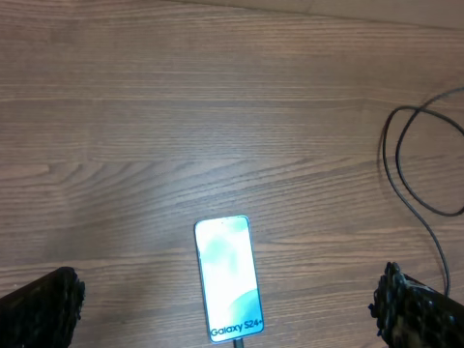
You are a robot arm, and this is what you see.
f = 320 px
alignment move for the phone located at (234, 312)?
0.1 centimetres right, 27.2 centimetres down.
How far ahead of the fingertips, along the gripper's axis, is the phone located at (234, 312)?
Approx. 21.9 centimetres.
